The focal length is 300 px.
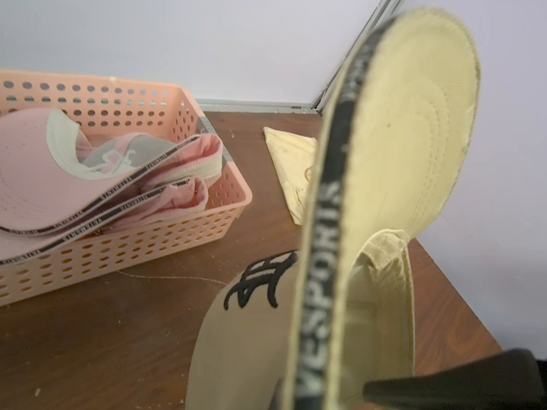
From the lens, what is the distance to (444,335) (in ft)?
1.660

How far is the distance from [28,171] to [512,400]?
374 millimetres

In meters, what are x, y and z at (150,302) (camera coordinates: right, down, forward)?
(-0.131, 0.099, 0.338)

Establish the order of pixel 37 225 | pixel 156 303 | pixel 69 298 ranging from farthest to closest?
pixel 156 303 > pixel 69 298 > pixel 37 225

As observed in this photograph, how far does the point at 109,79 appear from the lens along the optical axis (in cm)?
38.9

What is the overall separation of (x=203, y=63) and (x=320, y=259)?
55.7cm

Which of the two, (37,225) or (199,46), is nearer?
(37,225)

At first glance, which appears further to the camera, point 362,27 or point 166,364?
point 362,27

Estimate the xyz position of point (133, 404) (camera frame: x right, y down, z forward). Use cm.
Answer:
(-12.4, 16.8, 27.9)

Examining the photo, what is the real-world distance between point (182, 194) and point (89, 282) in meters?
0.127

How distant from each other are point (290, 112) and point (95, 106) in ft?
1.394

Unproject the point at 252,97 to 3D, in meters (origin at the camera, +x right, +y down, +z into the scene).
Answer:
(-0.041, -0.213, 0.663)

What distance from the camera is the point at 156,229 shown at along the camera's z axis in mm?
314

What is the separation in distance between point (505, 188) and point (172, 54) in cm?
62.2

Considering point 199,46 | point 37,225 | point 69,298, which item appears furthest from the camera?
point 199,46

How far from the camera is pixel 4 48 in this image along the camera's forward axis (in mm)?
386

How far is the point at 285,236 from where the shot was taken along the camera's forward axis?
0.480 metres

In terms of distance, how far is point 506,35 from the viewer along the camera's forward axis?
506mm

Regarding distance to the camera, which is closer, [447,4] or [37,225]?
[37,225]

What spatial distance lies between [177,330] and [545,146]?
62.7cm

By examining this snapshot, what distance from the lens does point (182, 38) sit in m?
0.485

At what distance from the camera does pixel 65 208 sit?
0.852 ft

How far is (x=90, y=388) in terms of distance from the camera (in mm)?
274
